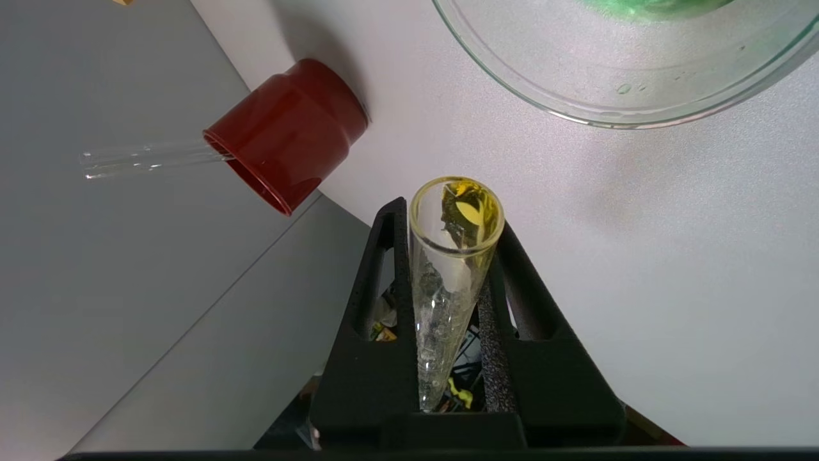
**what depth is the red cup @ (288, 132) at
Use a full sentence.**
The z-distance from the camera to the red cup @ (288, 132) is 27.0 centimetres.

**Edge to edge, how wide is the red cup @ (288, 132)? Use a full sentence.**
Width-wise, the red cup @ (288, 132) comes in at 7.5 centimetres.

